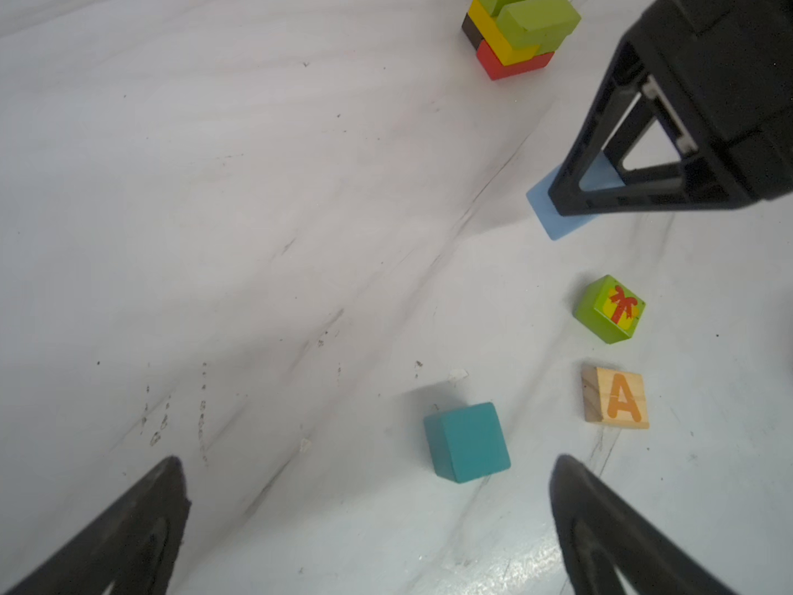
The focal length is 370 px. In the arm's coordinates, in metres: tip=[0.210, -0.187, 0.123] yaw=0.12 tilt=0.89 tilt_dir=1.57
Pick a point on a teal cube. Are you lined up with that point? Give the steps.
Teal cube: at (465, 436)
Where the gripper would land if lowered vertically: (334, 461)
Offset right in the image ≈ 0.062 m
Offset up in the image ≈ 0.011 m
Image right, in the arm's axes = (cos(yaw), sin(yaw)) = (cos(0.12), sin(0.12)) = (0.993, 0.120)
Image up, in the arm's axes = (-sin(yaw), cos(yaw)) = (-0.120, 0.993)
Move = offset right × image right + offset up × image up = 0.062 × (0.993, 0.120) + 0.011 × (-0.120, 0.993) = (0.060, 0.018) m
Target = tip + move = (0.210, -0.187) + (0.060, 0.018) = (0.270, -0.169) m
Distance to move = √(0.060² + 0.018²) = 0.063 m
Lined up (within 0.02 m)? 0.063 ≥ 0.02, so no
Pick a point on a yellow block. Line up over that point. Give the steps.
Yellow block: at (509, 56)
Where the gripper would land if lowered vertically: (334, 461)
Offset right in the image ≈ 0.131 m
Offset up in the image ≈ 0.272 m
Image right, in the arm's axes = (cos(yaw), sin(yaw)) = (cos(0.12), sin(0.12)) = (0.993, 0.120)
Image up, in the arm's axes = (-sin(yaw), cos(yaw)) = (-0.120, 0.993)
Move = offset right × image right + offset up × image up = 0.131 × (0.993, 0.120) + 0.272 × (-0.120, 0.993) = (0.097, 0.286) m
Target = tip + move = (0.210, -0.187) + (0.097, 0.286) = (0.307, 0.099) m
Distance to move = √(0.097² + 0.286²) = 0.302 m
Lined up to begin with (within 0.02 m)? 0.302 ≥ 0.02, so no
